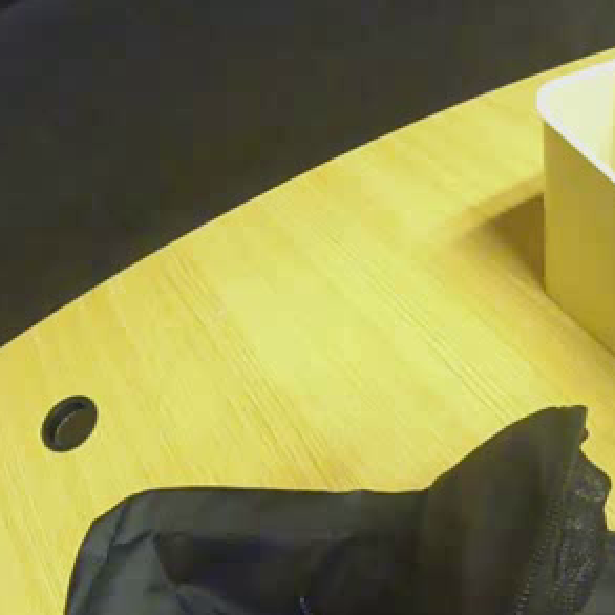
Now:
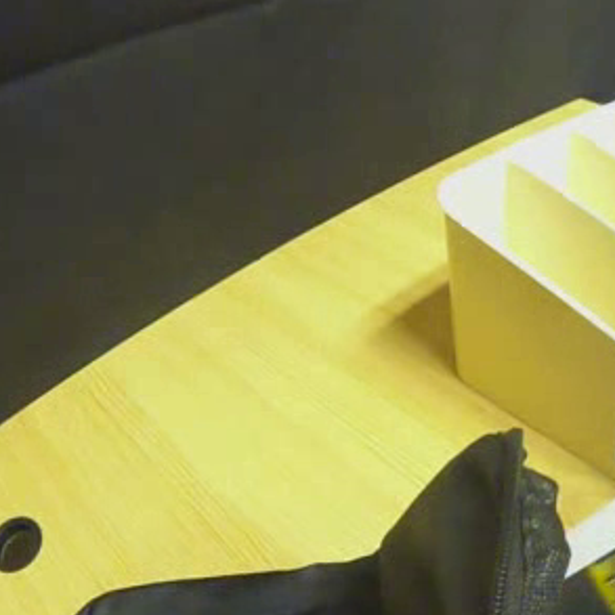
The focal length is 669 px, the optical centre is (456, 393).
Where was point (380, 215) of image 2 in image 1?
[486, 113]
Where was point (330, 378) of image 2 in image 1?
[412, 278]
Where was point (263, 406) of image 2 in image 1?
[337, 305]
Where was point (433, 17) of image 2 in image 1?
out of view
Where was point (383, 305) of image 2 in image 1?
[476, 206]
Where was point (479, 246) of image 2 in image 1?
[578, 159]
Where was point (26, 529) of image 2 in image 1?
[82, 409]
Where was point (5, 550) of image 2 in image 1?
[59, 429]
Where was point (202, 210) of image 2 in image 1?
[295, 101]
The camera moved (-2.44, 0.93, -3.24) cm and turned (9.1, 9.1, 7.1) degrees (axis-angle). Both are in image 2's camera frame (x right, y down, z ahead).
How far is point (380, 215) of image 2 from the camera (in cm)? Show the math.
Match in image 1: (486, 113)
Lens distortion: too large to triangulate
Depth ~ 79.3 cm
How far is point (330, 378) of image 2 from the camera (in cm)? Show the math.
Match in image 1: (412, 278)
Lens distortion: too large to triangulate
Depth ~ 61.6 cm
